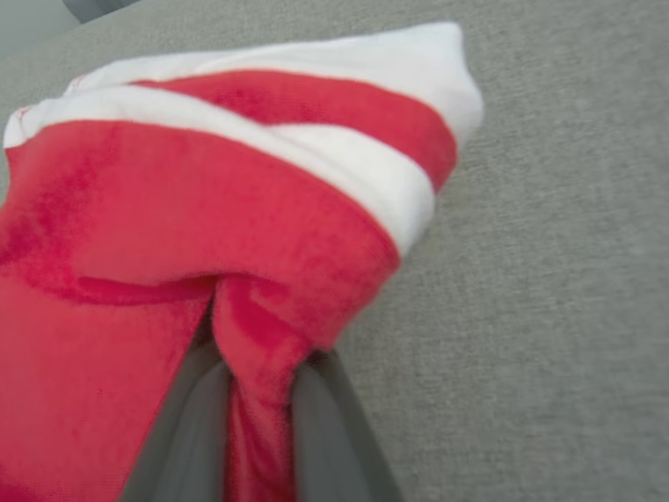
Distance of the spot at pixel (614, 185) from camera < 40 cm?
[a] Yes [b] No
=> [a]
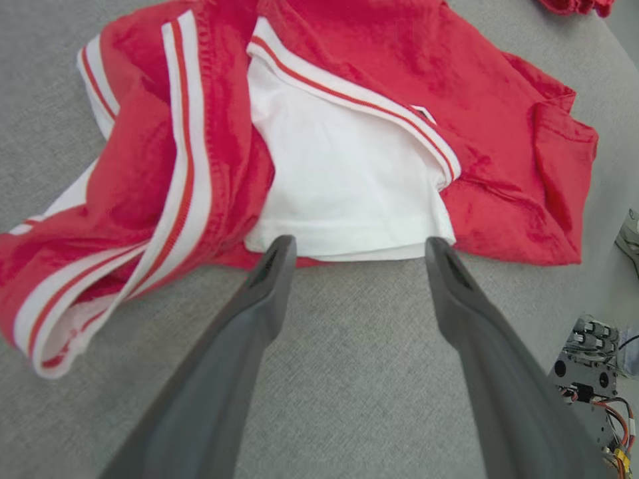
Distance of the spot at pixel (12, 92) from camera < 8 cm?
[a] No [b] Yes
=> [a]
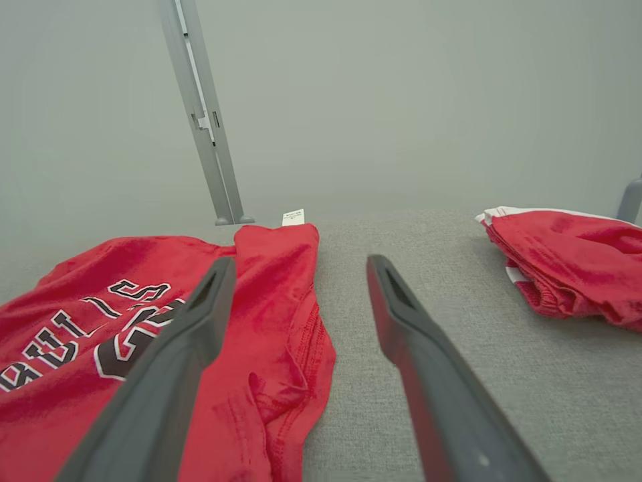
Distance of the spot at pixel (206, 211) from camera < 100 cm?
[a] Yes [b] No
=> [a]
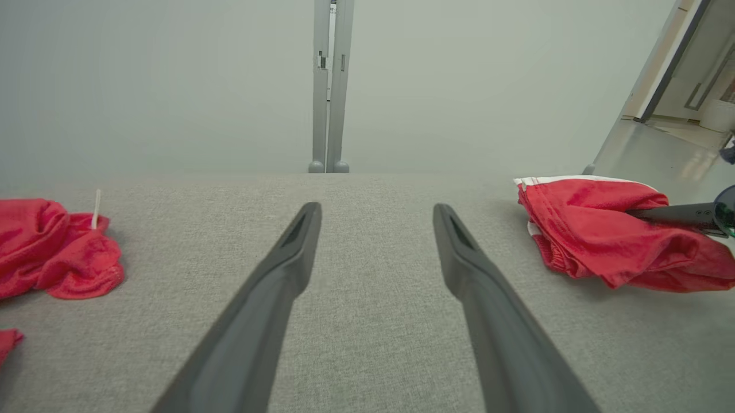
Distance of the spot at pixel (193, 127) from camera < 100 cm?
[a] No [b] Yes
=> [b]
